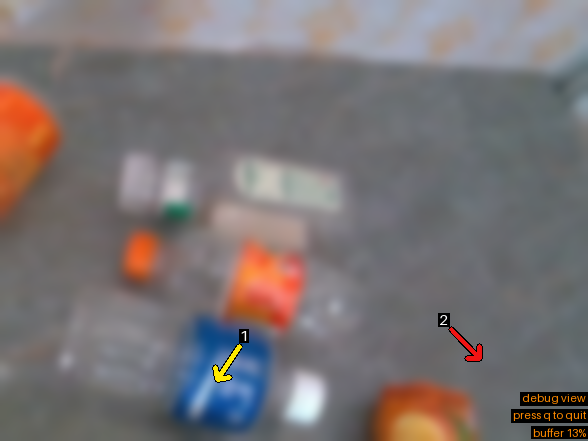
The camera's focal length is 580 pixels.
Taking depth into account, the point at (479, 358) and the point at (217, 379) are 0.250 meters apart.
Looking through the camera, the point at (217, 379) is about 0.312 meters away.
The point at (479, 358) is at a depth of 0.476 meters.
